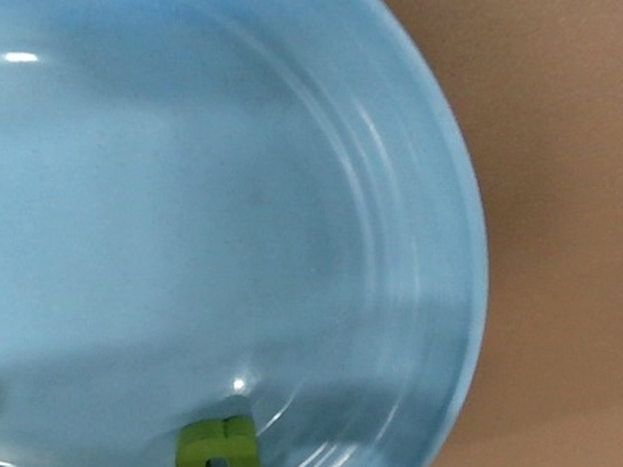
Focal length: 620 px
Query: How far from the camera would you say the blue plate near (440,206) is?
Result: 13.2 cm
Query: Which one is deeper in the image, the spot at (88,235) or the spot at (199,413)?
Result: the spot at (199,413)
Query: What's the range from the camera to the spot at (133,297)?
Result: 14.4 cm
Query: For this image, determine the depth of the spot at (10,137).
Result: 12.5 cm
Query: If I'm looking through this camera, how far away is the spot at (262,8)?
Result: 11.8 cm
